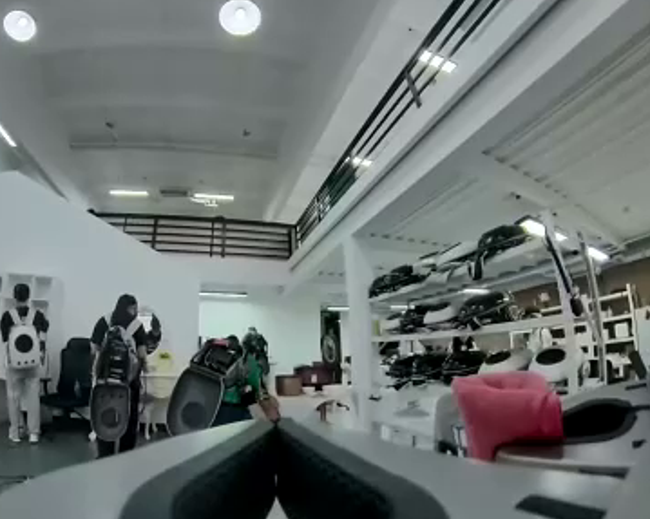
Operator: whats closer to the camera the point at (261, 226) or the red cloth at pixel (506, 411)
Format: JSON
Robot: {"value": "red cloth at pixel (506, 411)"}
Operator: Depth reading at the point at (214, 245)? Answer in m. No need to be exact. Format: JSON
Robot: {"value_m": 5.1}
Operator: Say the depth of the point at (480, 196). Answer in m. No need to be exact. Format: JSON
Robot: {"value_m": 3.1}
